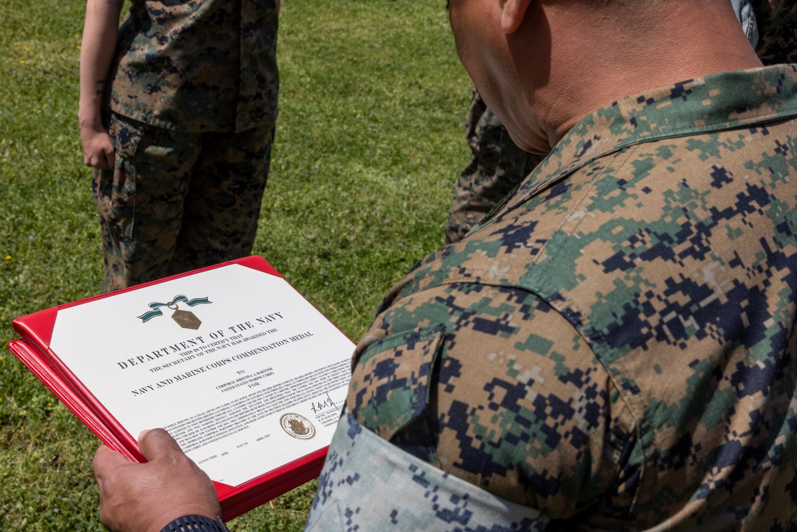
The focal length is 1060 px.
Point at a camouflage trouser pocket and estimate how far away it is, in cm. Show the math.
Pixel: (118, 179)
Endpoints: (115, 235), (122, 117)
Span in the image = sqrt((122 - 115)^2 + (235 - 117)^2) = 118 px
Actual span ≈ 24.8 cm
Distance = focal length * actual span / span in the image = 1060 * 24.8 / 118 = 222.8 cm
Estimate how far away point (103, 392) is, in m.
1.420
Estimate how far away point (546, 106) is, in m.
1.267
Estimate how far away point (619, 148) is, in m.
1.184
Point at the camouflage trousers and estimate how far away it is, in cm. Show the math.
Pixel: (178, 199)
Endpoints: (103, 242), (272, 140)
Span in the image = sqrt((272 - 103)^2 + (242 - 140)^2) = 197 px
Actual span ≈ 43.2 cm
Distance = focal length * actual span / span in the image = 1060 * 43.2 / 197 = 232.4 cm
